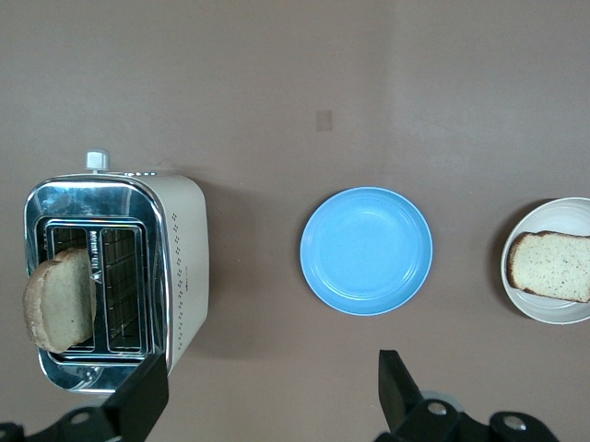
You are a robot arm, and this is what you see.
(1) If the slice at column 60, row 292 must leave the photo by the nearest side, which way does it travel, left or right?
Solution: Left
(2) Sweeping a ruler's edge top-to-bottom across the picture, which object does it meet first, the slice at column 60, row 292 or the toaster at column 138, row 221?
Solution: The toaster
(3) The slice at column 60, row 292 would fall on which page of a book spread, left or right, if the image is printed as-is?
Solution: Left
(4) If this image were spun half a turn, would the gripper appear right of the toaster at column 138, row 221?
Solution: No
